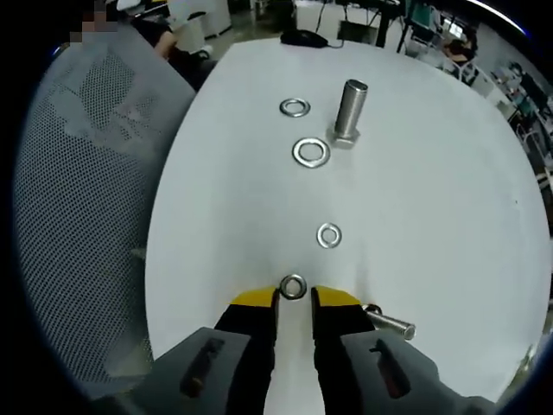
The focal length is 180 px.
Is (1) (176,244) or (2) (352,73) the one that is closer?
(1) (176,244)

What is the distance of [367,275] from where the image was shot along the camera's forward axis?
0.414 ft

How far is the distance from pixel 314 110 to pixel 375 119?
3.03 inches

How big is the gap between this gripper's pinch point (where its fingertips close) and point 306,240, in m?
0.03

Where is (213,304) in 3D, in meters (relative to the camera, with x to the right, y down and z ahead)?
(-0.059, 0.077, 0.121)

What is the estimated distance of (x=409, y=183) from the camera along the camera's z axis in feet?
0.51

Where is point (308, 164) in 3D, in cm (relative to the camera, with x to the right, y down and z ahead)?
(1.9, -3.9, 16.2)

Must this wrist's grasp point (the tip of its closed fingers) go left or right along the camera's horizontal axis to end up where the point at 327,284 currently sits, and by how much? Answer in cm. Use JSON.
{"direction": "right", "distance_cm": 1.8}

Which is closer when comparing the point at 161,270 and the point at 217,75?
the point at 161,270

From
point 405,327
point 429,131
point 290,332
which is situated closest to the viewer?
point 405,327

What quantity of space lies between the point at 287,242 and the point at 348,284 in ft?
0.19

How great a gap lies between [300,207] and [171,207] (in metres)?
0.12

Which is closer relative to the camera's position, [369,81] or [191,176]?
[191,176]

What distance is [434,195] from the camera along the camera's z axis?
149 mm

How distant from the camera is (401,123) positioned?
0.19 metres

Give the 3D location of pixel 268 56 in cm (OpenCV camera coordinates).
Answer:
(-3.9, -29.6, 26.8)

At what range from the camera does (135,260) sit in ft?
0.49

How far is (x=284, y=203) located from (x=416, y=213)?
0.411 feet

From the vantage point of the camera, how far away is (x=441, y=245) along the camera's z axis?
129 millimetres

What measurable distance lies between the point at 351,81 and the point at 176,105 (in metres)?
0.24

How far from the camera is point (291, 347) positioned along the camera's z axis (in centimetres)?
10.8

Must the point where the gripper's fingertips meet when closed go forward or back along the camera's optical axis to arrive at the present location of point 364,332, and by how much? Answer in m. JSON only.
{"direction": "back", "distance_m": 0.068}

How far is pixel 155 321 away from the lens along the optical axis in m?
0.11

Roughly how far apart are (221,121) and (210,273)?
0.557ft

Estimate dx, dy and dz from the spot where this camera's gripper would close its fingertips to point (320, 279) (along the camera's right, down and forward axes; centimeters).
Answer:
(1.3, -0.2, -0.1)

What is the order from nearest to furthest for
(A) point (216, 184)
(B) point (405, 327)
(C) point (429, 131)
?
1. (B) point (405, 327)
2. (A) point (216, 184)
3. (C) point (429, 131)

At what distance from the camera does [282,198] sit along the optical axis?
0.500 feet
